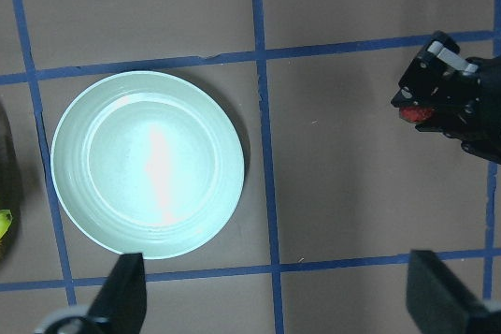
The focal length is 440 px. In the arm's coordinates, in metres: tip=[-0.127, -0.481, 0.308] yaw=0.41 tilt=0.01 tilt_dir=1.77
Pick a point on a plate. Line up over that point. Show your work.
Plate: pixel (149, 241)
Going straight down, the gripper lands at: (260, 135)
Error right in the picture: about -0.122 m
Error up in the picture: about -0.114 m
Picture right, in the arm's axes = (cos(yaw), sin(yaw)) = (cos(0.41), sin(0.41)) = (0.917, 0.399)
Picture up, in the arm's axes = (-sin(yaw), cos(yaw)) = (-0.399, 0.917)
Move = error right * picture right + error up * picture up = -0.122 * (0.917, 0.399) + (-0.114) * (-0.399, 0.917) = (-0.066, -0.153) m
Goal = tip + move = (-0.127, -0.481) + (-0.066, -0.153) = (-0.193, -0.634) m
Length of the move = sqrt((-0.066)^2 + (-0.153)^2) = 0.167 m
Lined up before the move (within 0.02 m)? 0.167 >= 0.02, so no
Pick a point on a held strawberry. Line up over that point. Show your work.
Held strawberry: pixel (418, 113)
Going straight down, the gripper lands at: (260, 135)
Error right in the picture: about 0.129 m
Error up in the picture: about 0.030 m
Picture right, in the arm's axes = (cos(yaw), sin(yaw)) = (cos(0.41), sin(0.41)) = (0.917, 0.399)
Picture up, in the arm's axes = (-sin(yaw), cos(yaw)) = (-0.399, 0.917)
Move = error right * picture right + error up * picture up = 0.129 * (0.917, 0.399) + 0.030 * (-0.399, 0.917) = (0.106, 0.079) m
Goal = tip + move = (-0.127, -0.481) + (0.106, 0.079) = (-0.021, -0.402) m
Length of the move = sqrt(0.106^2 + 0.079^2) = 0.132 m
Lined up before the move (within 0.02 m)? 0.132 >= 0.02, so no
